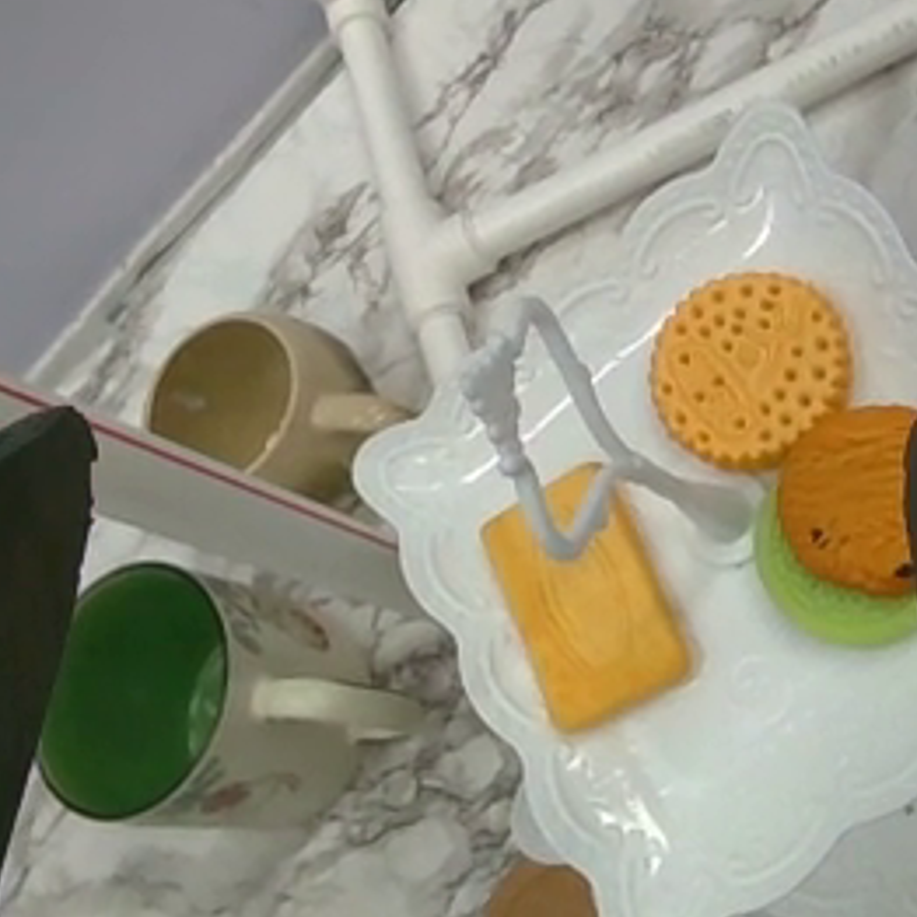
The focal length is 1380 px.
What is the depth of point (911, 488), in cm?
14.8
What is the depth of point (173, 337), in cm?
76.1
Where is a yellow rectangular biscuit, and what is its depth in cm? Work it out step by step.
Pixel: (596, 621)
Endpoints: (520, 629), (657, 576)
Size in the image = √((657 - 520)² + (629 - 576)²) = 147 px
Physical size ≈ 3.6 cm
Distance from the camera = focal length · physical size / size in the image = 1380 · 3.6 / 147 = 33.8 cm
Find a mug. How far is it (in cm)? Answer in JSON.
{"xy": [169, 652], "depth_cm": 60.3}
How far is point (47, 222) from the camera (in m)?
0.757
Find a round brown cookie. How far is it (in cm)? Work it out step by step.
Pixel: (750, 355)
Endpoints: (670, 433), (825, 296)
Size in the image = √((825 - 670)² + (433 - 296)²) = 207 px
Physical size ≈ 4.8 cm
Distance from the camera = focal length · physical size / size in the image = 1380 · 4.8 / 207 = 32.0 cm
